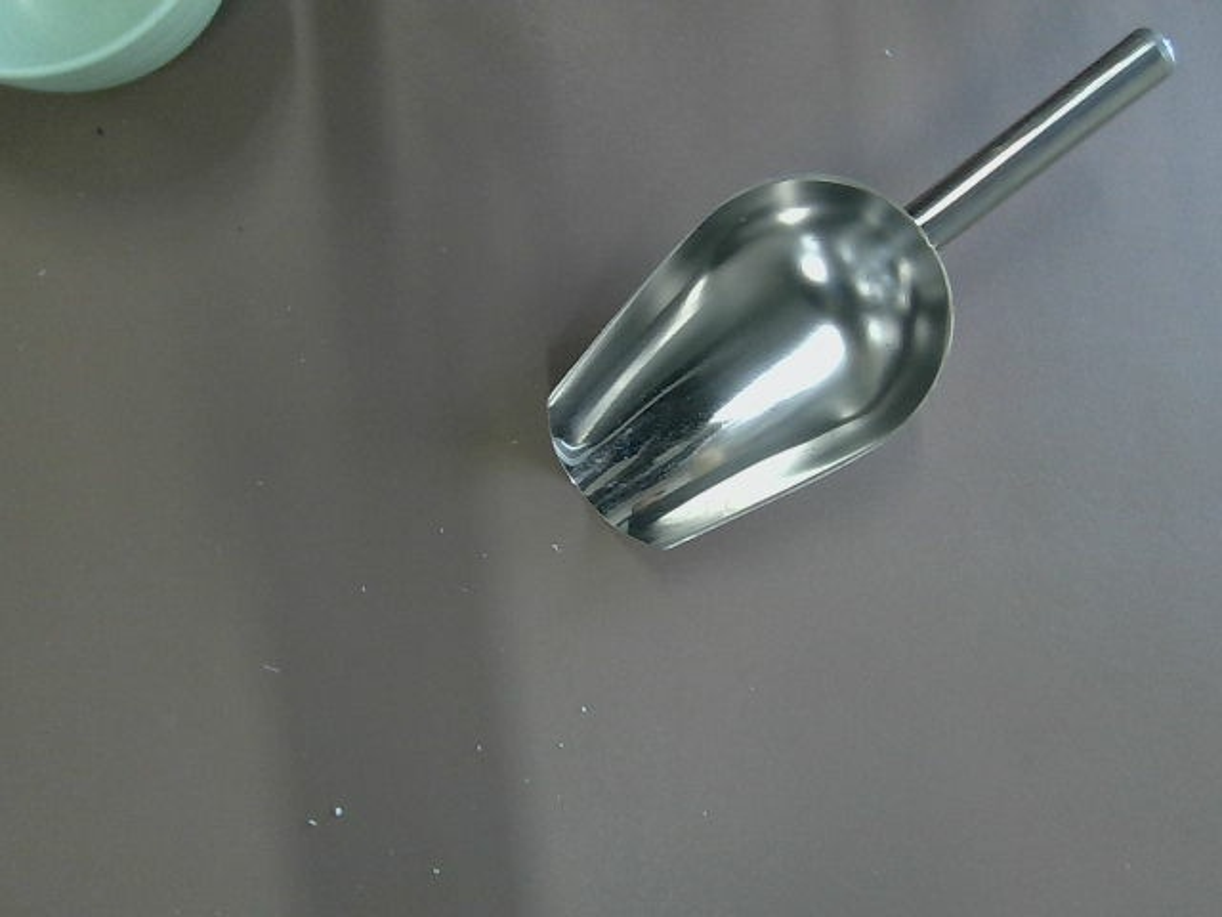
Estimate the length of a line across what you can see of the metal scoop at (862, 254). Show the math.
True size ≈ 7.6 cm
Edges: (791, 178), (948, 345)
Size in pixels = √((948 − 791)² + (345 − 178)²) = 229 px
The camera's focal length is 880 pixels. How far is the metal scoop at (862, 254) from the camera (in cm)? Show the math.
Distance from the camera = focal length × true size / size in pixels = 880 × 7.6 / 229 = 29.2 cm
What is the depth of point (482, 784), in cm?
33.9
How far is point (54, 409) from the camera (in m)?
0.337
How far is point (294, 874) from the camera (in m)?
0.341
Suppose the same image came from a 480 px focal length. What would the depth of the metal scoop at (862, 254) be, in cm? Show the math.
Distance from the camera = focal length × true size / size in pixels = 480 × 7.6 / 229 = 15.9 cm
